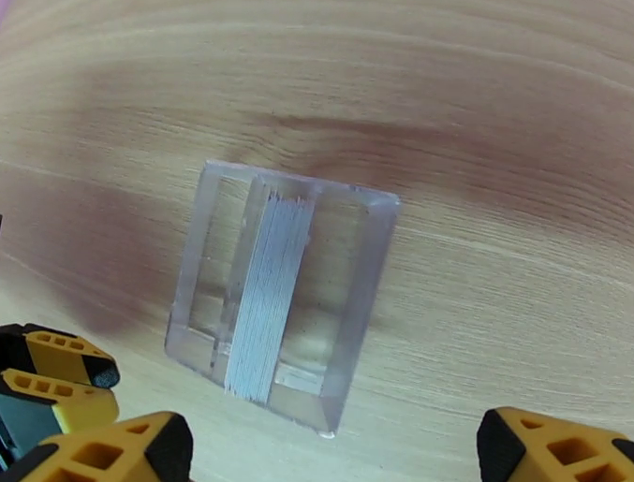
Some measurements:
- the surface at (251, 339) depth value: 155 millimetres.
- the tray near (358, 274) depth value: 214 millimetres.
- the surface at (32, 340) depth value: 178 millimetres.
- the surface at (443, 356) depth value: 200 millimetres.
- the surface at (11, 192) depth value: 305 millimetres.
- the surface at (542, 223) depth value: 189 millimetres.
